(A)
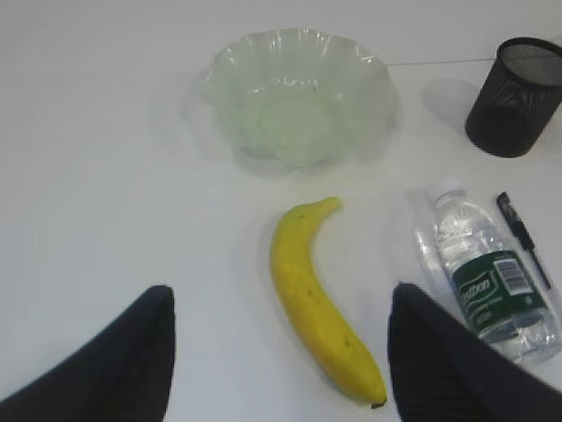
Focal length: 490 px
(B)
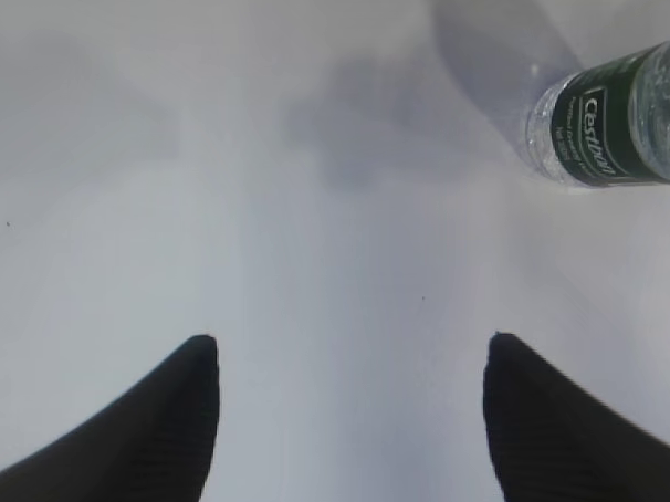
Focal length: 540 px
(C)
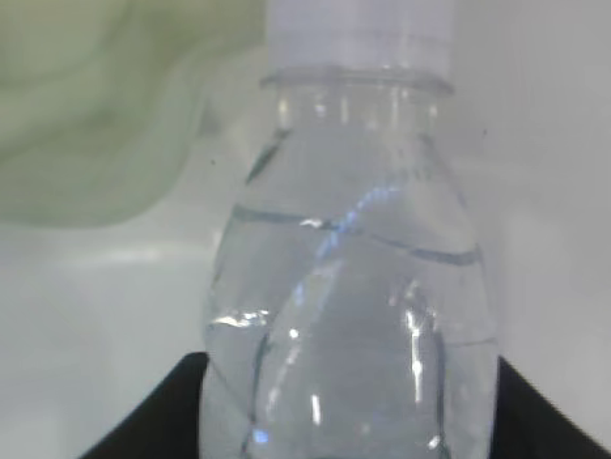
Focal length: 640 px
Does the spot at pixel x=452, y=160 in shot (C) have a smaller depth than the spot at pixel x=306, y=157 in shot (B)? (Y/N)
Y

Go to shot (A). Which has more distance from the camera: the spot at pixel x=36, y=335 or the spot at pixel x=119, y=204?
spot at pixel x=119, y=204

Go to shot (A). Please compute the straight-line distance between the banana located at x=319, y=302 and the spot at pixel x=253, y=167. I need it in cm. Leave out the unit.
18.5

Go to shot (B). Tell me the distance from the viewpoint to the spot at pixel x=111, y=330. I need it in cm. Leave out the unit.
26.0

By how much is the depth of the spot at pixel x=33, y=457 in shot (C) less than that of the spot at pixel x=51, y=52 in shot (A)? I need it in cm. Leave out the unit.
40.3

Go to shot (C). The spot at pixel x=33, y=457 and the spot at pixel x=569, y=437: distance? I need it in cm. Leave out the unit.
18.5

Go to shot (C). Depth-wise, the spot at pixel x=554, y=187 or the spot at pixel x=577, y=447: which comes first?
spot at pixel x=577, y=447

